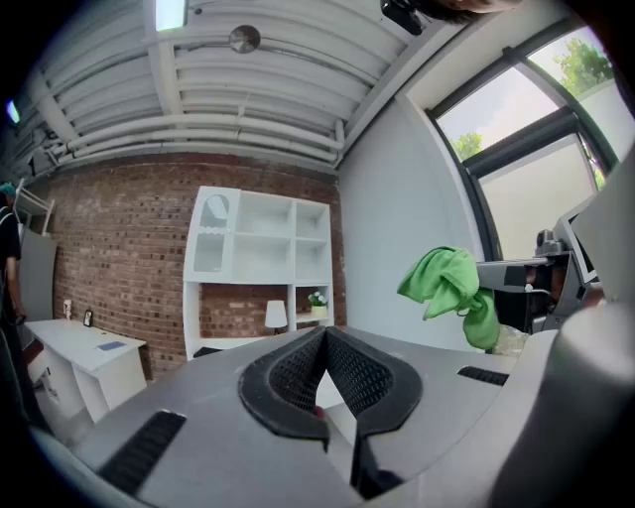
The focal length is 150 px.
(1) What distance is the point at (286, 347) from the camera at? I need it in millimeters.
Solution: 76 millimeters
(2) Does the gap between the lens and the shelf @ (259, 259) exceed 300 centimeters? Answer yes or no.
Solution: no
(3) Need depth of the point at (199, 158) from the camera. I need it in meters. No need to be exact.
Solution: 1.12 meters
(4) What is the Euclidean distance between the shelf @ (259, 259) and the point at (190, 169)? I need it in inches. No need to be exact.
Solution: 46 inches
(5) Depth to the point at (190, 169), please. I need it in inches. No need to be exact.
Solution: 42 inches
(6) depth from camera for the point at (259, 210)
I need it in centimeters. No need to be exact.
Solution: 121 centimeters
